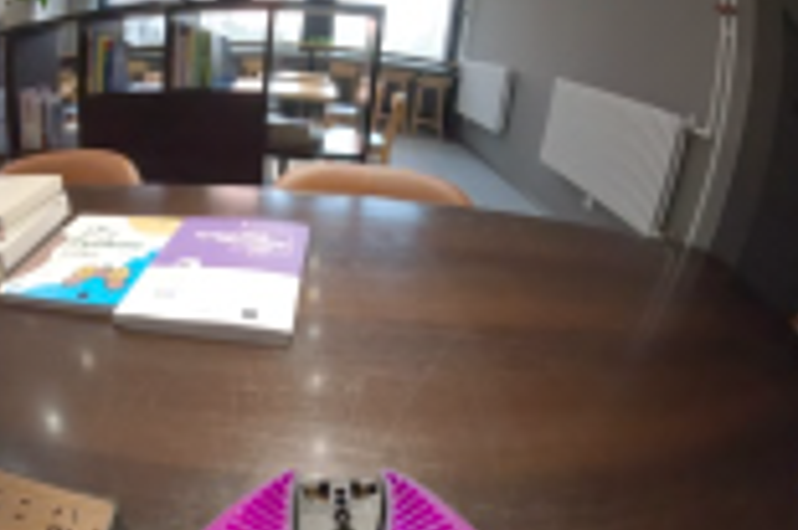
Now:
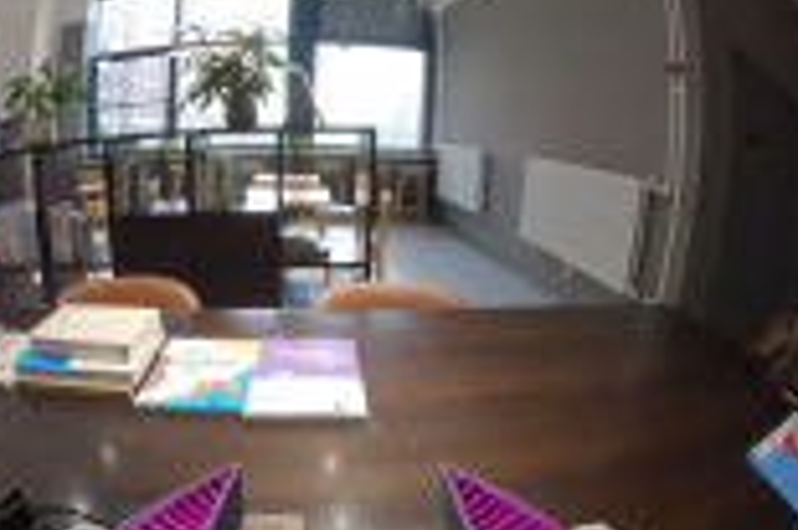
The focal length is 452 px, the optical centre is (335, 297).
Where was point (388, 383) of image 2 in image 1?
[344, 288]
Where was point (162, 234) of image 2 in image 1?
[134, 113]
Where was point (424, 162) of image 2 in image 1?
[445, 75]
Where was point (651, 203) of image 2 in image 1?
[687, 145]
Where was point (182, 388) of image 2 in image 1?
[57, 275]
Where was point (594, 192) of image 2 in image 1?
[626, 123]
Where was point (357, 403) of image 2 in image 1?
[281, 314]
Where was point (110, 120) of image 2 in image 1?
hidden
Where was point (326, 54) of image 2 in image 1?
out of view
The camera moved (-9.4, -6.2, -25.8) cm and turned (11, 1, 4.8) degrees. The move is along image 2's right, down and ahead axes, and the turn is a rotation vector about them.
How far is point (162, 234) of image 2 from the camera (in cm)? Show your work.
Same point in image 1: (134, 113)
Lens distortion: too large to triangulate
Estimated depth ~ 186.4 cm
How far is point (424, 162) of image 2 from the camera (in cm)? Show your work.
Same point in image 1: (445, 75)
Lens distortion: too large to triangulate
Estimated depth ~ 621.3 cm
